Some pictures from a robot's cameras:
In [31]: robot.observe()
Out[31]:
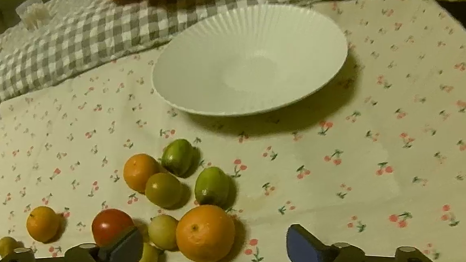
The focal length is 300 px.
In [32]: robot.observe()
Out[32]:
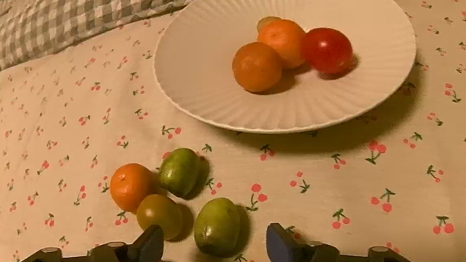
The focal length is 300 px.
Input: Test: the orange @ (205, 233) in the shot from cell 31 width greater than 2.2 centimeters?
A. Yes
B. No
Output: A
